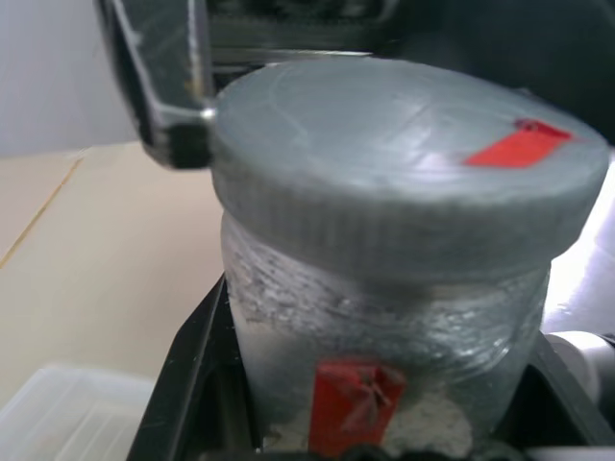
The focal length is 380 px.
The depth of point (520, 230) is 52 millimeters.
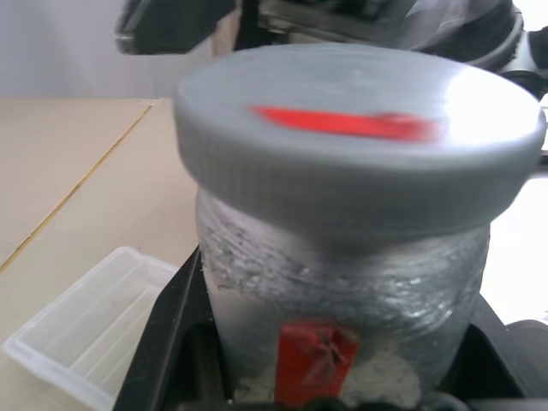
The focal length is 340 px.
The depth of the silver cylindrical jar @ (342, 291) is 58 millimeters.
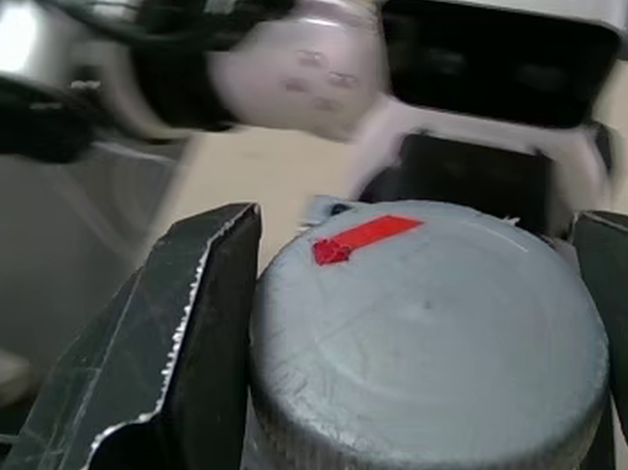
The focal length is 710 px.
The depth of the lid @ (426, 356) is 84 millimeters.
